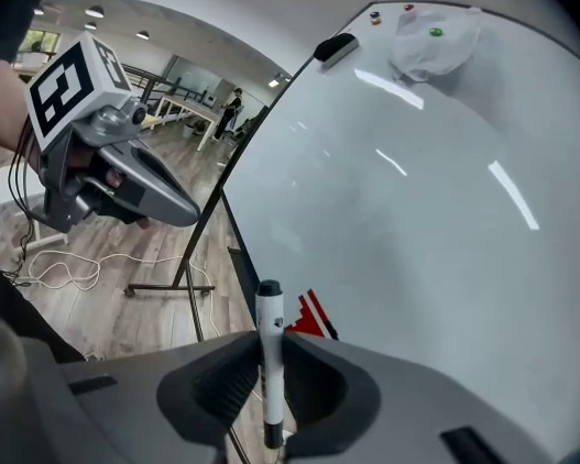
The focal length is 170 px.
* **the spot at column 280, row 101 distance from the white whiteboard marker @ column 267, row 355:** 60.5 cm
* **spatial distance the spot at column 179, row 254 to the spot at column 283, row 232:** 121.6 cm
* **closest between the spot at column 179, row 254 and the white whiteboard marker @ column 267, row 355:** The white whiteboard marker @ column 267, row 355
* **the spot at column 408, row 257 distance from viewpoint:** 18.7 cm
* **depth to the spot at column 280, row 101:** 45.0 cm
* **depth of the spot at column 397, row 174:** 21.5 cm
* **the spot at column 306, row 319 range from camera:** 25.7 cm
